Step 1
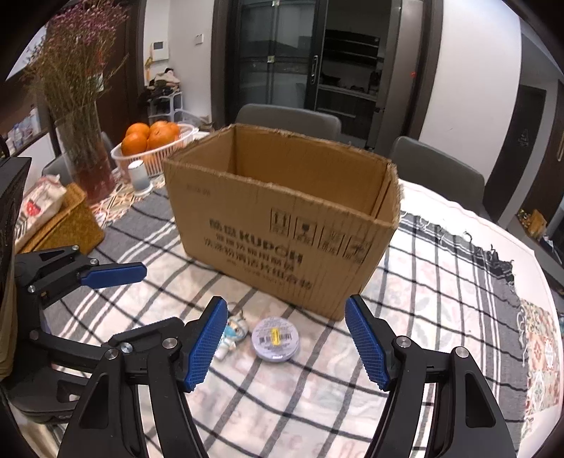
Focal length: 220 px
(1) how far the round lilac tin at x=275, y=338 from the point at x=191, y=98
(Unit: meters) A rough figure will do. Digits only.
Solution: 1.99
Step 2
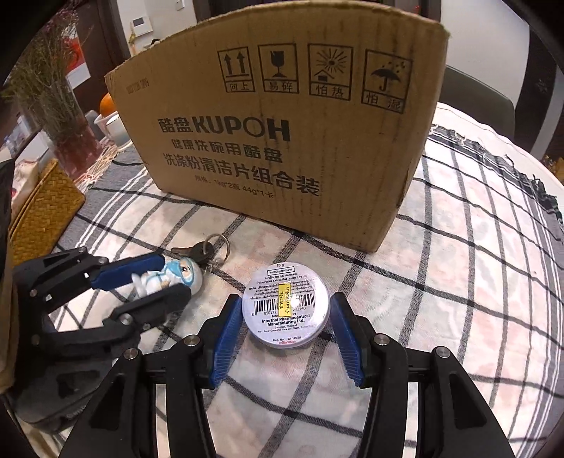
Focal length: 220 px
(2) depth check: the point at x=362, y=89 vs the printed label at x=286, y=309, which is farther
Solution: printed label at x=286, y=309
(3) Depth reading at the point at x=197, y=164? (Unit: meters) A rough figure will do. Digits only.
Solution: 0.15
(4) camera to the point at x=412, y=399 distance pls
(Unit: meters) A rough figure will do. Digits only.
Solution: 0.10
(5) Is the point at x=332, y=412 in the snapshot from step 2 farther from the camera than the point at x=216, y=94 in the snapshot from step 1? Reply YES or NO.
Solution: NO.
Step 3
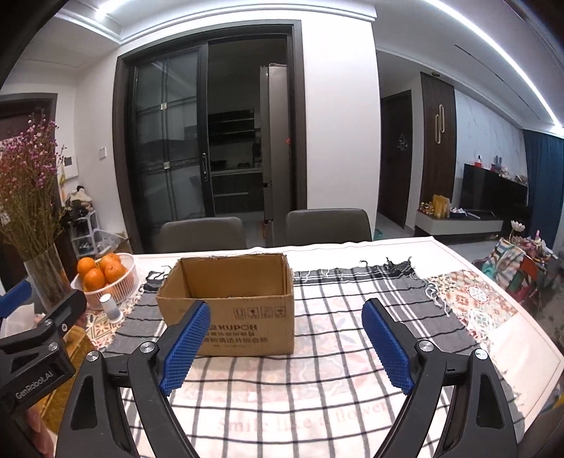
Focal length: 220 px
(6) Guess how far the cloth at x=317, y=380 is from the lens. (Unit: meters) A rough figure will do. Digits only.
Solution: 0.32
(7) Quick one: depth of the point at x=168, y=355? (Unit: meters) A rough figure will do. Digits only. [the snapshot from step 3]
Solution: 0.07
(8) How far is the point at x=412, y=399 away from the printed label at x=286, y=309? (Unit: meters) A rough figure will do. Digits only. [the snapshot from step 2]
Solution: 0.11
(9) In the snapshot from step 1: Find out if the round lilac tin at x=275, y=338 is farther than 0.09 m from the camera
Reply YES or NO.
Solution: YES.
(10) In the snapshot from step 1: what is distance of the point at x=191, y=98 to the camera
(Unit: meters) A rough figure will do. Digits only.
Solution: 1.44
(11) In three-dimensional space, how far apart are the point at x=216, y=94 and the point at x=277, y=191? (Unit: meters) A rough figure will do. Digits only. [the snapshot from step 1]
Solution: 1.78
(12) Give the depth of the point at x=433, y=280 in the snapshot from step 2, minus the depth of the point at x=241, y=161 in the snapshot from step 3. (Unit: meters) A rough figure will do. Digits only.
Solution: -3.39
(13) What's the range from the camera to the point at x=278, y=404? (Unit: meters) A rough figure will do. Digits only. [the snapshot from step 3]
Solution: 0.28
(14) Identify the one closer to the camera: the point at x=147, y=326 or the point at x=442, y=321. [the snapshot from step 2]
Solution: point at x=147, y=326
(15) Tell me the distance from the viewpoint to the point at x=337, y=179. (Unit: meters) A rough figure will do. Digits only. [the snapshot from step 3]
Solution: 1.55
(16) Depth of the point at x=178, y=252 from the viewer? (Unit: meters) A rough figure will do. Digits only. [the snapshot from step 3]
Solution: 0.81
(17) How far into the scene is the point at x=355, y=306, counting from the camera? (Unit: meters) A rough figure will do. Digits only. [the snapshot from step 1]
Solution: 0.10
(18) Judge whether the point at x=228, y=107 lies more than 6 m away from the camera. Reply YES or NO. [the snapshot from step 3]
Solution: NO.
